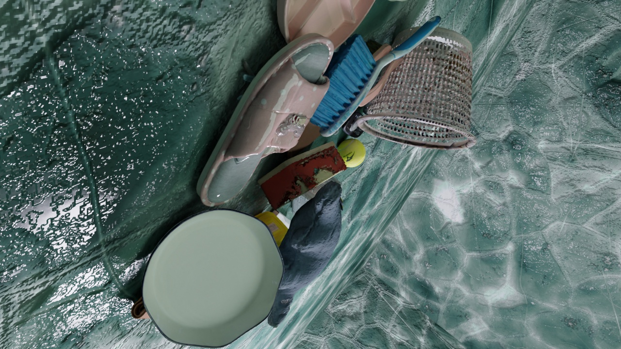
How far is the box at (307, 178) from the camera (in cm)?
79.6
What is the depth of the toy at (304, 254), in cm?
77.3
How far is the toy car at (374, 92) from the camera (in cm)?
95.4
